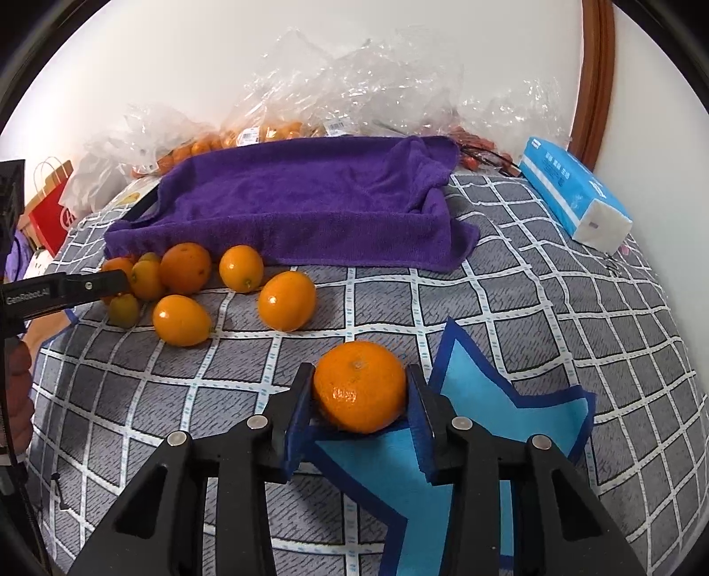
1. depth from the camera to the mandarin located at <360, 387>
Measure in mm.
98 mm
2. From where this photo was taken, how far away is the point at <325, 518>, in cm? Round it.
9 cm
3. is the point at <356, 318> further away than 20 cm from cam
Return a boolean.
false
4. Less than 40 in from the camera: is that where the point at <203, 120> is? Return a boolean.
true
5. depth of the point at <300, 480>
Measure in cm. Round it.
10 cm
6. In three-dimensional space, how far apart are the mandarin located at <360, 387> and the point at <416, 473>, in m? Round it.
0.05 m
